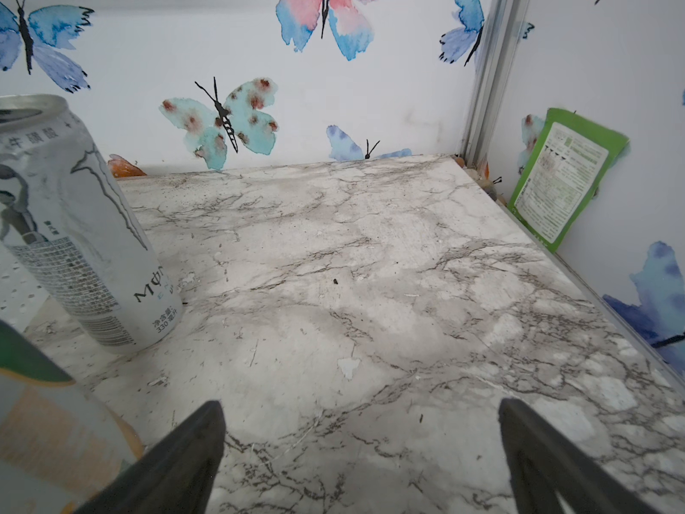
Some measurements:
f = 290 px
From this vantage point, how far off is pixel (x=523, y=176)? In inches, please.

14.9 inches

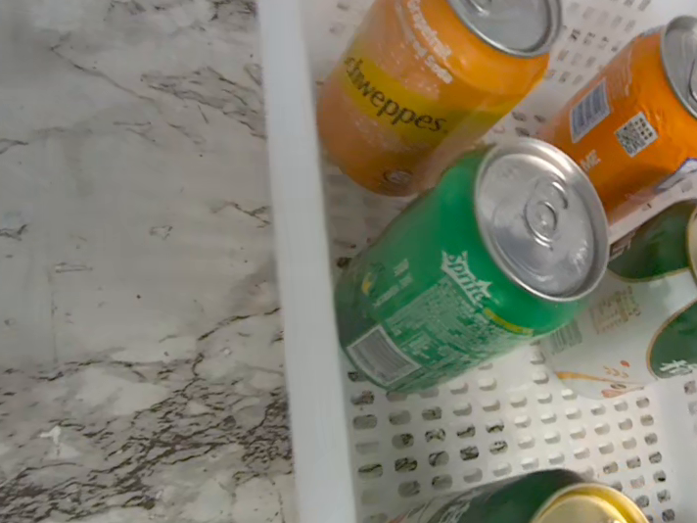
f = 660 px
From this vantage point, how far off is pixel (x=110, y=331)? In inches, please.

10.8 inches

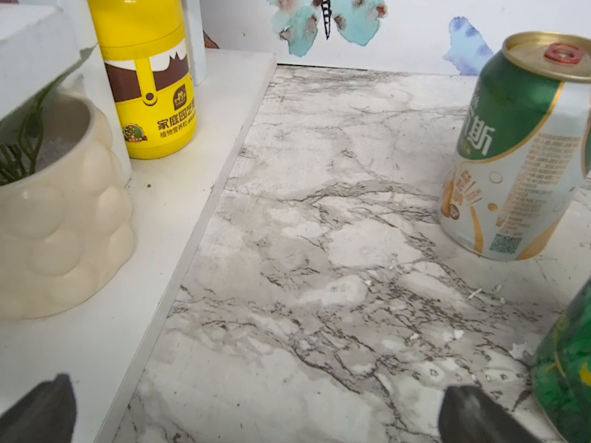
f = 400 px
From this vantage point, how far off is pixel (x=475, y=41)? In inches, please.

17.2 inches

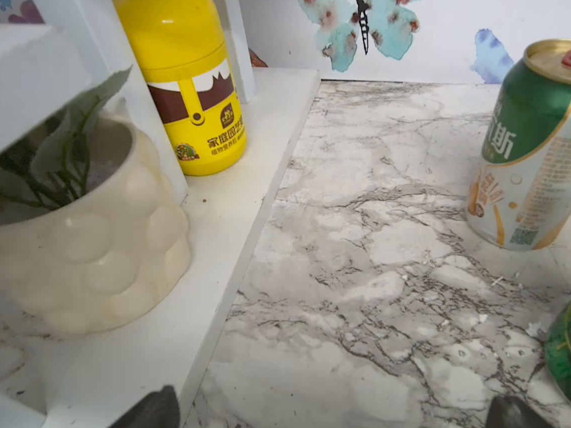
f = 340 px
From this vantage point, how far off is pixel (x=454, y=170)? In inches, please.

11.1 inches

